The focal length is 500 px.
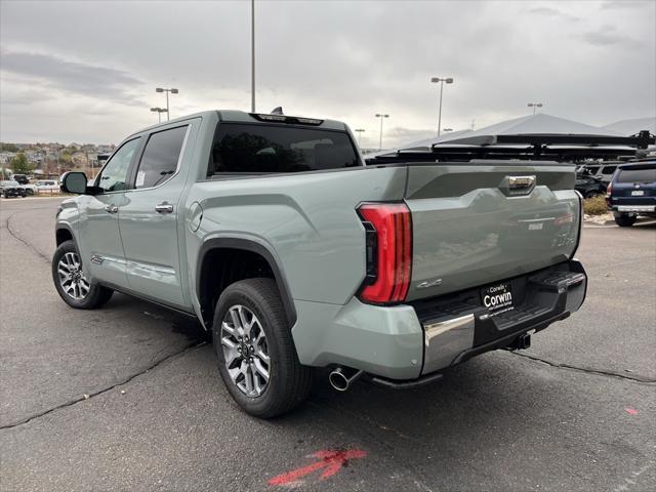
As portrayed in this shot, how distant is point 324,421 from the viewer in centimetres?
306

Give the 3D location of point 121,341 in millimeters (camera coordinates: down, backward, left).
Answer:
(862, -4484, 1857)

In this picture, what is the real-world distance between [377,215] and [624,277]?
20.7ft

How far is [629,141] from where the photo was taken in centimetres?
398

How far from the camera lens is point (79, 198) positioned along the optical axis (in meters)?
5.27

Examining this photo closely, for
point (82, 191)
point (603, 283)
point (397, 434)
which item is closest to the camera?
point (397, 434)

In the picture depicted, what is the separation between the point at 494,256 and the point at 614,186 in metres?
12.5

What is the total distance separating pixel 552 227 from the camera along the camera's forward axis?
3.08 metres

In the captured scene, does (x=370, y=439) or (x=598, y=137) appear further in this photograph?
(x=598, y=137)

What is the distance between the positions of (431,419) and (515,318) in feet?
2.69

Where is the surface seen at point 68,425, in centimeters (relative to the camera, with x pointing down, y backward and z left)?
(109, -303, 158)

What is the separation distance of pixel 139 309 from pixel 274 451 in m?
3.36

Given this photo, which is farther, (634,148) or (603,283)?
(603,283)

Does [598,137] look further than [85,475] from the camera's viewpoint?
Yes

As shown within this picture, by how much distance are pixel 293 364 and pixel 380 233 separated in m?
0.99

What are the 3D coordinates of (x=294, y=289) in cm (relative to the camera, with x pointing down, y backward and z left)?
(23, -264, 18)

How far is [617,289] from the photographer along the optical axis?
20.9 feet

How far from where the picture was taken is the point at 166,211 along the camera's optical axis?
367cm

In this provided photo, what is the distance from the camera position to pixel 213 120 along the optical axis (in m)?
3.67

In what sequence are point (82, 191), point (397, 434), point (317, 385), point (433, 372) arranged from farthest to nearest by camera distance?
1. point (82, 191)
2. point (317, 385)
3. point (397, 434)
4. point (433, 372)

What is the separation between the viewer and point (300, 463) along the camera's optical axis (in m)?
2.63

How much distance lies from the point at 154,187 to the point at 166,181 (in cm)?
21

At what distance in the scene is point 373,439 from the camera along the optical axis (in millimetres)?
2859
